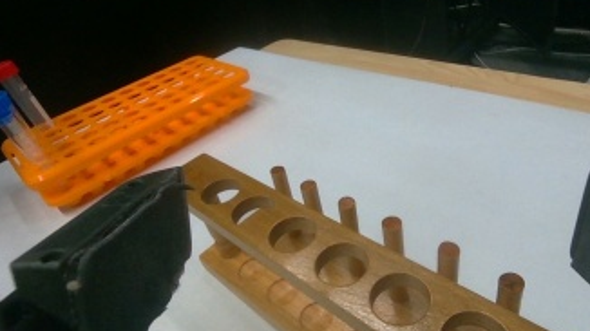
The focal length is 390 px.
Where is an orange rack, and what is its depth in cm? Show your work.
Pixel: (114, 134)
Opposite edges: (24, 181), (247, 76)
Apparent span = sqrt((247 - 24)^2 + (181 - 76)^2) = 246 px
Actual span ≈ 23.4 cm
Depth = focal length * actual span / apparent span = 390 * 23.4 / 246 = 37.1 cm
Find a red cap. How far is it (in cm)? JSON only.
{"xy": [2, 69], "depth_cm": 37.0}
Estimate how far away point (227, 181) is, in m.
0.227
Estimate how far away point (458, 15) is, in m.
1.758
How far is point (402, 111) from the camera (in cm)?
42.2
